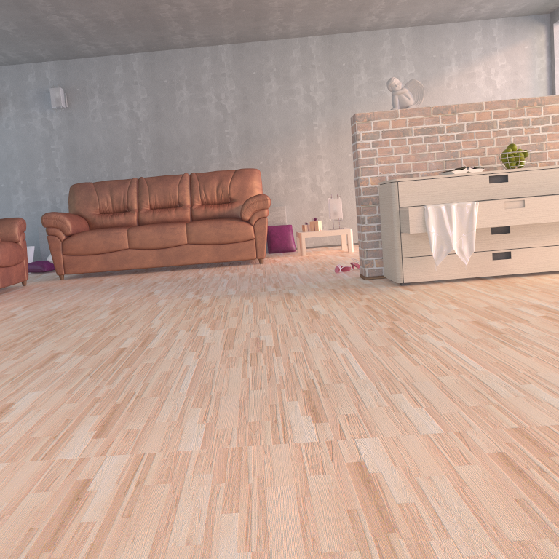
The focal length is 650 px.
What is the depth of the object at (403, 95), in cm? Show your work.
Edges: (387, 87), (423, 87)
Real size: about 23.2 cm
Size in the image = 423 - 387 = 36 px
Depth = focal length * real size / size in the image = 650 * 23.2 / 36 = 418.9 cm
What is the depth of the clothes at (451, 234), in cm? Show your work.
Edges: (465, 202), (465, 266)
Real size: about 34.3 cm
Size in the image = 266 - 202 = 64 px
Depth = focal length * real size / size in the image = 650 * 34.3 / 64 = 348.4 cm
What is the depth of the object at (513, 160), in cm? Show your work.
Edges: (500, 159), (529, 156)
Real size: about 17.2 cm
Size in the image = sqrt((529 - 500)^2 + (159 - 156)^2) = 29 px
Depth = focal length * real size / size in the image = 650 * 17.2 / 29 = 385.5 cm
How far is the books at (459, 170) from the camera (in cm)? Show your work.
Edges: (439, 172), (484, 168)
Real size: about 26.6 cm
Size in the image = sqrt((484 - 439)^2 + (172 - 168)^2) = 45 px
Depth = focal length * real size / size in the image = 650 * 26.6 / 45 = 384.2 cm
